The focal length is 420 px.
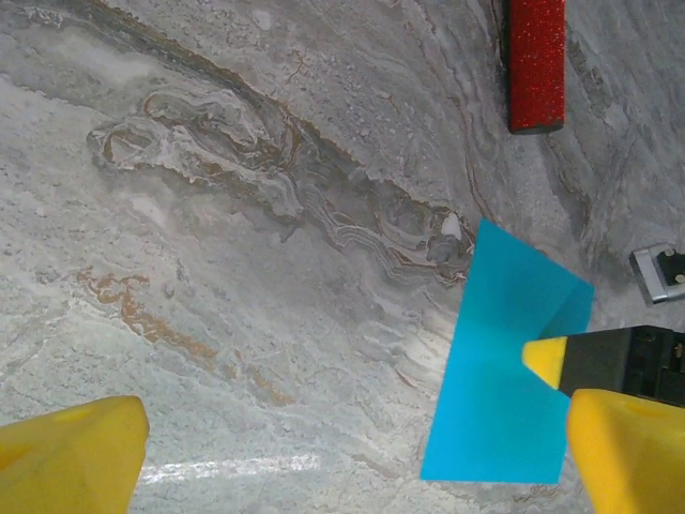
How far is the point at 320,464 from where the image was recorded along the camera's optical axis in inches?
9.66

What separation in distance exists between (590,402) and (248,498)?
0.195 m

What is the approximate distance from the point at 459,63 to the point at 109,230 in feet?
0.848

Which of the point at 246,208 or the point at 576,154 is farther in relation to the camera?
the point at 576,154

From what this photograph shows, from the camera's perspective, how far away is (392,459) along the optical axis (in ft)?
0.910

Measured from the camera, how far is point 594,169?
426 mm

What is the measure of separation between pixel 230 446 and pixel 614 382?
0.225m

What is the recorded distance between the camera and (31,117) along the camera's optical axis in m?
0.164

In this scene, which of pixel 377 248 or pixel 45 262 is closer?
pixel 45 262

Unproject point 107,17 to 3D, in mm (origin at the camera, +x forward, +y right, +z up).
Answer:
(178, -103, 103)

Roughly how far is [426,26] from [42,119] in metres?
0.237

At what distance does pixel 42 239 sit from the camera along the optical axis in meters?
0.167

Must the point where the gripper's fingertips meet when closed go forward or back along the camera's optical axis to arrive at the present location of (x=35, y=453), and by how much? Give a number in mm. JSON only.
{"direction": "back", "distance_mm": 26}

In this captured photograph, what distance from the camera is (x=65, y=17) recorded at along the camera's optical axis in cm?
17.0

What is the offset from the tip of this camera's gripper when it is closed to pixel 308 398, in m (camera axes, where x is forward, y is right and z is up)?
(0.147, -0.024, -0.046)

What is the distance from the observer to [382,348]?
270mm

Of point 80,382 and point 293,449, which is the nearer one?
point 80,382

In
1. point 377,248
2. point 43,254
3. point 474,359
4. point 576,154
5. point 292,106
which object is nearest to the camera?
point 43,254

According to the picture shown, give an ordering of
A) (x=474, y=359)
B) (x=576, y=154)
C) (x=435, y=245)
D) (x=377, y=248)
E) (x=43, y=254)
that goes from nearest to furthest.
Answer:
(x=43, y=254), (x=377, y=248), (x=435, y=245), (x=474, y=359), (x=576, y=154)

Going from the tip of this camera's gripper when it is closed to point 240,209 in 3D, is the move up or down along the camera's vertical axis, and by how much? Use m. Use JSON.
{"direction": "up", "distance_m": 0.060}

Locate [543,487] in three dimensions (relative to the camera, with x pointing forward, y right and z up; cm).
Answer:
(38.4, 18.1, -21.3)

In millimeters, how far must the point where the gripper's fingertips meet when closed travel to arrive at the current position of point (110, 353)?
138

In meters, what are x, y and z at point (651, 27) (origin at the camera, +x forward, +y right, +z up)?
(0.496, 0.362, 0.275)

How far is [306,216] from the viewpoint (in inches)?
9.30

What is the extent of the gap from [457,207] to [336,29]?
0.474 ft

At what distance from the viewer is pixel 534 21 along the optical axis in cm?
30.8

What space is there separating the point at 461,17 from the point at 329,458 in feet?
1.036
